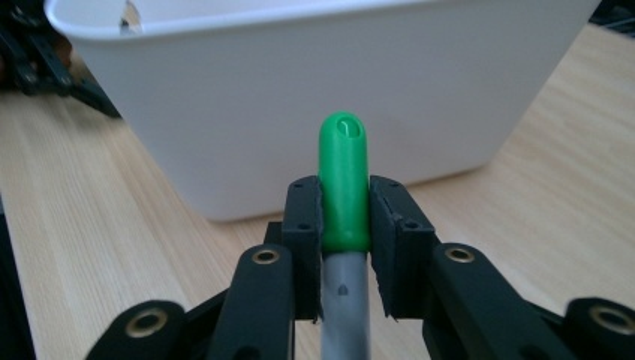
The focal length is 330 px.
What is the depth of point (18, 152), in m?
0.285
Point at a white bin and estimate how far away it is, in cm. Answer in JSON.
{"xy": [225, 78], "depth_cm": 13.3}
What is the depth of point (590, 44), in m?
0.359
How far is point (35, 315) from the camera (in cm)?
20.0
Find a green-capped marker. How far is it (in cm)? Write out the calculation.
Location: (342, 174)
Opposite edges: (321, 182), (367, 181)
Span in the image = √((367 - 321)² + (182 - 181)²) = 46 px
Actual span ≈ 1.5 cm
Depth = focal length × actual span / span in the image = 330 × 1.5 / 46 = 10.8 cm
